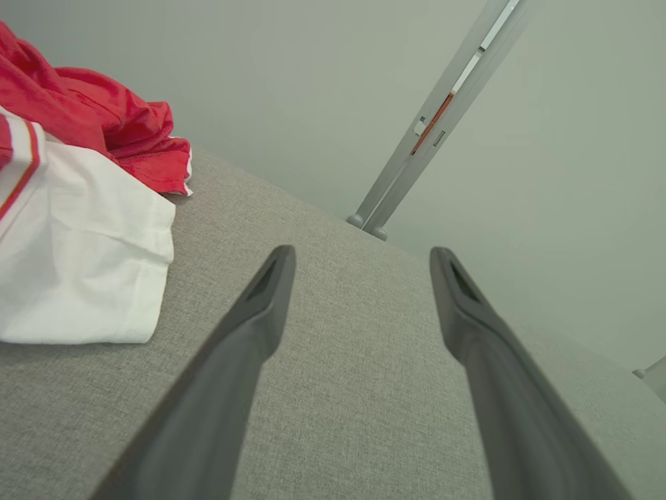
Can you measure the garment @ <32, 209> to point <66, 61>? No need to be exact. 0.72 m
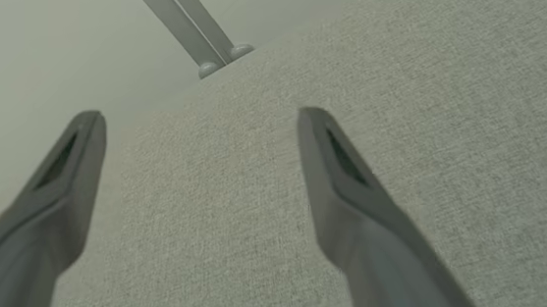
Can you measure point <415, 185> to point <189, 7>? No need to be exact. 0.59 m
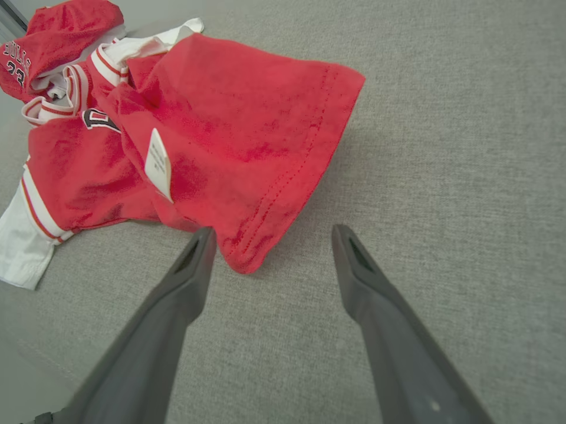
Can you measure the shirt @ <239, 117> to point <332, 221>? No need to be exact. 0.08 m
